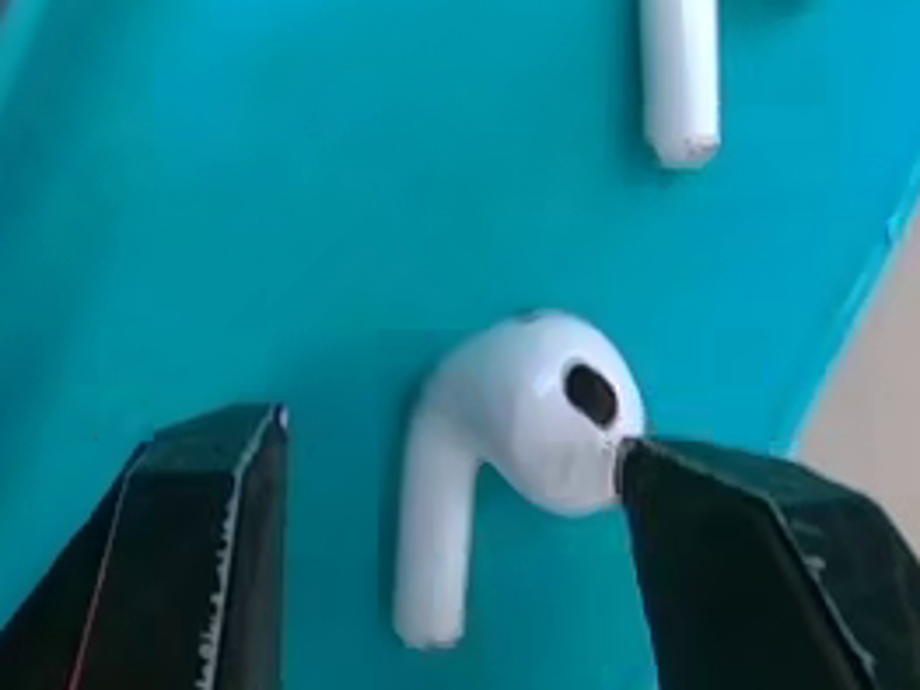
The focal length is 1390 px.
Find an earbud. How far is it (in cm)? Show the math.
Position in the image: (536, 401)
Edges: (401, 545), (616, 350)
Apparent size = sqrt((616 - 401)^2 + (545 - 350)^2) = 290 px
Physical size ≈ 2.4 cm
Distance from the camera = focal length * physical size / apparent size = 1390 * 2.4 / 290 = 11.5 cm
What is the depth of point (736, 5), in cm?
11.6
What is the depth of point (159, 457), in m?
0.085
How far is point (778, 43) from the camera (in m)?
0.117
